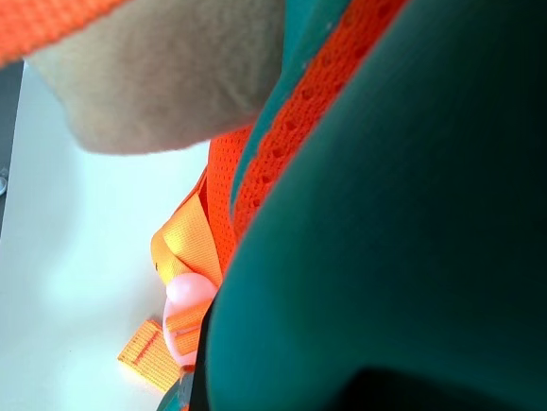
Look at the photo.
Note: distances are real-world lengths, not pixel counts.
Operator: Based on this photo, what's the distance between the spot at pixel 380,334 and the spot at pixel 293,233? Answer in a sentence.
Robot: It comes to 2.1 centimeters.
Operator: Give the 3D distance separating the spot at pixel 440,187 and the spot at pixel 170,11. Tell me briefly.
Robot: About 6.3 centimeters, straight-line.
Operator: What is the Euclidean distance between the spot at pixel 45,4 and the spot at pixel 55,358? Tell me briefly.
Robot: Just about 22.2 centimeters.
Operator: What's the depth to the spot at pixel 170,11? Tell me briefly.
Robot: 7.6 centimeters or so.
Operator: Out of the spot at pixel 293,233 and the spot at pixel 55,358, which one is the farther away? Answer in a sentence.
Robot: I think the spot at pixel 55,358.
Operator: Estimate the camera's range to the spot at pixel 380,334. Tell me briefly.
Robot: 5.8 centimeters from the camera.
Operator: Figure out whether the spot at pixel 72,294 or the spot at pixel 45,4 is nearer the camera. Tell me briefly.
Robot: The spot at pixel 45,4, it seems.
Operator: Quick one: depth of the spot at pixel 440,187? Answer in a sentence.
Robot: The camera is 5.7 centimeters from the spot at pixel 440,187.
